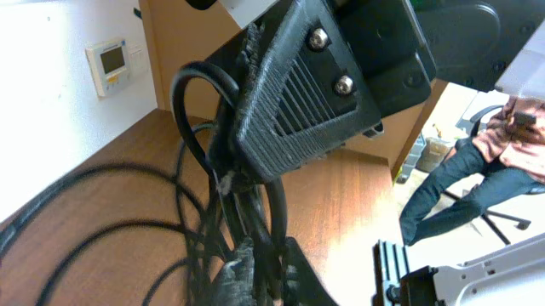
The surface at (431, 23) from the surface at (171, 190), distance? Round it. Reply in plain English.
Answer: The distance is about 63 cm.
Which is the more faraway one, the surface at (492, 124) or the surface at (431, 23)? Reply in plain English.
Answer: The surface at (492, 124) is further.
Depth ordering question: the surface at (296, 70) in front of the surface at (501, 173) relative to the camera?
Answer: yes
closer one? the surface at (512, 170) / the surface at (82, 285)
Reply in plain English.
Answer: The surface at (82, 285), I think.
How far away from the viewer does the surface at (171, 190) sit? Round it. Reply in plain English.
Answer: Roughly 66 cm from the viewpoint.
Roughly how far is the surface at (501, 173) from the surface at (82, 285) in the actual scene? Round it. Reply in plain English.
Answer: roughly 177 cm
